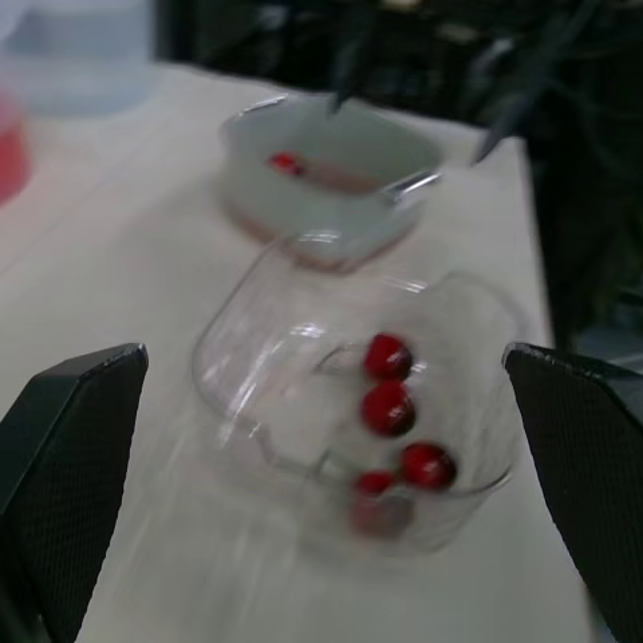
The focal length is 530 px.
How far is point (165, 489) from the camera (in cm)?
26.7
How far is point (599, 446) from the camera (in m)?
0.074
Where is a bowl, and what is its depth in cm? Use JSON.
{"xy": [281, 382], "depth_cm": 32.7}
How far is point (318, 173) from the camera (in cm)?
47.9
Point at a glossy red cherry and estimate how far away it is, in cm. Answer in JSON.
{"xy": [389, 414], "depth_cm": 29.2}
